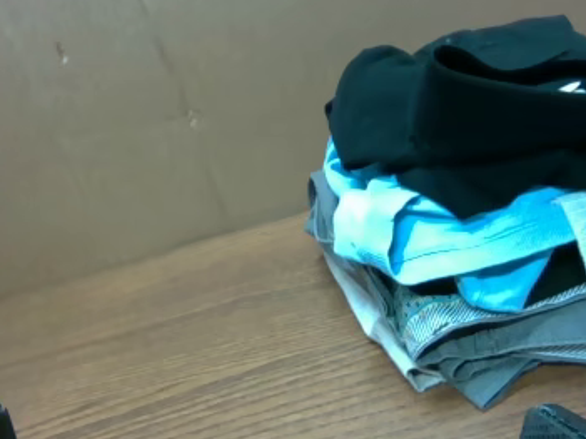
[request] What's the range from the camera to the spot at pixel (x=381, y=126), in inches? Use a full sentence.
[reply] The spot at pixel (x=381, y=126) sits 13.5in from the camera.
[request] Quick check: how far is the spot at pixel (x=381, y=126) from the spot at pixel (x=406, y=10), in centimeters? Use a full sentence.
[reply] Between the spot at pixel (x=381, y=126) and the spot at pixel (x=406, y=10), the distance is 27.8cm.
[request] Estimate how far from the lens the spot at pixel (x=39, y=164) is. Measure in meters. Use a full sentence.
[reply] Relative to the camera, the spot at pixel (x=39, y=164) sits at a depth of 0.605m.
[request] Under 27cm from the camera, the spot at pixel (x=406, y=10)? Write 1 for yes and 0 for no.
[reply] 0
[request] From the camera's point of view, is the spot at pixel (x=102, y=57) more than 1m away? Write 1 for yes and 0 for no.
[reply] 0
